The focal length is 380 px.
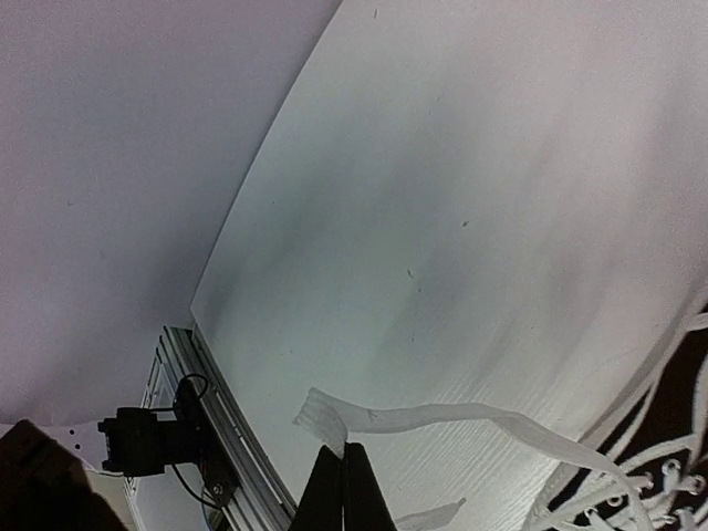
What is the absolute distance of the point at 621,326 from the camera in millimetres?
192

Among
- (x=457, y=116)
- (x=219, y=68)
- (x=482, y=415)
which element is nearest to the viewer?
(x=482, y=415)

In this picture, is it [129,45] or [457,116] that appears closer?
[457,116]

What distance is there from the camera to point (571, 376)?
0.687 ft

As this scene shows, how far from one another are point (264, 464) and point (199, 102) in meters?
0.458

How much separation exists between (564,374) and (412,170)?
21.0 cm

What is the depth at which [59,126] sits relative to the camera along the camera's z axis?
34.4cm

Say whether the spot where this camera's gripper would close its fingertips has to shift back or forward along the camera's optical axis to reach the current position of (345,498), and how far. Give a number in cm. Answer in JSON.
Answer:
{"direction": "back", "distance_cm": 2.5}

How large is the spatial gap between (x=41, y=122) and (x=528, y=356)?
543mm

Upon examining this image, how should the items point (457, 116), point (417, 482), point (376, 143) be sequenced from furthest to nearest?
1. point (376, 143)
2. point (457, 116)
3. point (417, 482)

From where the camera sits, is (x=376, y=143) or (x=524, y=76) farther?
(x=376, y=143)

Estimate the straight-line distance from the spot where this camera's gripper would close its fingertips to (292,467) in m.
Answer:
0.326

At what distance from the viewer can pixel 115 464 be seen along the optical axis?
0.350m

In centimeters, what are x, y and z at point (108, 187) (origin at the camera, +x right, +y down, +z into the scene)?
(-30.9, -10.3, 42.3)

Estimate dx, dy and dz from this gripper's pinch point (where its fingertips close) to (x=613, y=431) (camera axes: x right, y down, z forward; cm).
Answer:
(14.4, 3.7, 6.3)

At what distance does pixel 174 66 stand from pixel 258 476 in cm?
51.1

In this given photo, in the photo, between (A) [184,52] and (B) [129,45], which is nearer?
(B) [129,45]

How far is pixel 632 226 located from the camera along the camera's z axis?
0.195 metres

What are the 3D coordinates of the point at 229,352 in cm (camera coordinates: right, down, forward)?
(-15.6, 11.5, 48.6)

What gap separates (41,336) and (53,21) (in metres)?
0.441

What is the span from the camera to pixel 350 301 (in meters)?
0.352

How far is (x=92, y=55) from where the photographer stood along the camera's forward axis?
32.7cm

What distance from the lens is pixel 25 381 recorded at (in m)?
0.454

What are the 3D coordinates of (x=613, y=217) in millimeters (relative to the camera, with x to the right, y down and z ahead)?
(174, -32, 205)

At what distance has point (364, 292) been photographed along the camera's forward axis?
0.342 meters

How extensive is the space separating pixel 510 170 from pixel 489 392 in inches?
6.41

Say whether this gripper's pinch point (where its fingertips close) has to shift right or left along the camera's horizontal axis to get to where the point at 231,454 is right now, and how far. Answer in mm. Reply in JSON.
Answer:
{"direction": "left", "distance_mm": 146}
